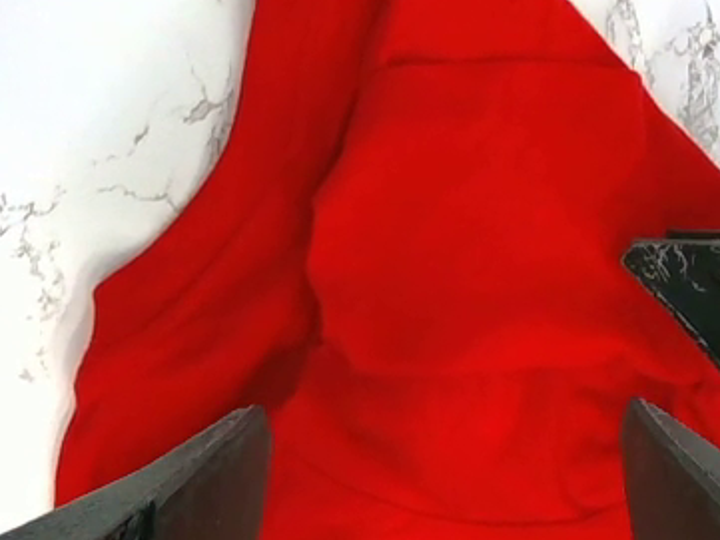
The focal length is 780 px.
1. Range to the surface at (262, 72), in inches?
10.9 inches
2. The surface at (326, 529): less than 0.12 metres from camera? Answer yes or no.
No
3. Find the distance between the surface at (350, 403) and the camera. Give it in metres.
0.287 metres
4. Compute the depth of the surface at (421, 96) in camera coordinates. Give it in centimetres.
28.5 centimetres
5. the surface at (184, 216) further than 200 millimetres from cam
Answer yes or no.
Yes
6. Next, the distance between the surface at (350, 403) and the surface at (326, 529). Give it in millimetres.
49 millimetres
